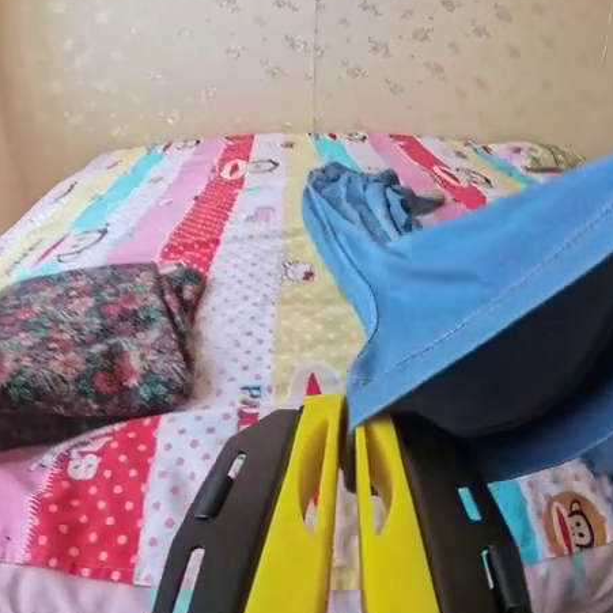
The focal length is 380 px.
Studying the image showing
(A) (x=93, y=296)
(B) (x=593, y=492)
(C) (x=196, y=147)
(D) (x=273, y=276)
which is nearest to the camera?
(B) (x=593, y=492)

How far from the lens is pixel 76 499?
25.7cm

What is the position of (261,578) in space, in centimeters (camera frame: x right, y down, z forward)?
(-1.0, 5.1, 6.0)

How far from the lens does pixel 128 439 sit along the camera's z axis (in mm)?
308

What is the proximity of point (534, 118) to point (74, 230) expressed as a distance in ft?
5.55

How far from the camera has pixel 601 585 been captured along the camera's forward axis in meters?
0.20

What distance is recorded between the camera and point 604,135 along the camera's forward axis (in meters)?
1.39

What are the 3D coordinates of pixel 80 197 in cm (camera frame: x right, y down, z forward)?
(-62.6, -33.2, 98.5)

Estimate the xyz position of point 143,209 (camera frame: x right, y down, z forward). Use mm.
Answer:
(-365, -230, 838)

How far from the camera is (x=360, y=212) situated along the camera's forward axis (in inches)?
27.35

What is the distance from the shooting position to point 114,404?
1.069ft

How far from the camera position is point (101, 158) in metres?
1.36

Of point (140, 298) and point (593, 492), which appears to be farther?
point (140, 298)

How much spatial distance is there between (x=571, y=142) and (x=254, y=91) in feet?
4.41

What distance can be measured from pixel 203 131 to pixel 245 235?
1016mm

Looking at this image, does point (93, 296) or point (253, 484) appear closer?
point (253, 484)

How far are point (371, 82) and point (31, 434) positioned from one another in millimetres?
1498

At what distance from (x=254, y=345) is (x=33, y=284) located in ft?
1.10

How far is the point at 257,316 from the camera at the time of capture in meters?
0.45

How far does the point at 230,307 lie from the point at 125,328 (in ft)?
0.42

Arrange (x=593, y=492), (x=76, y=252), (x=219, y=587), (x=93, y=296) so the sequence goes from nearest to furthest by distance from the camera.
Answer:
(x=219, y=587), (x=593, y=492), (x=93, y=296), (x=76, y=252)

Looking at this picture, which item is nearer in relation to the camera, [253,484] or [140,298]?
[253,484]

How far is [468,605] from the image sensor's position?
50mm
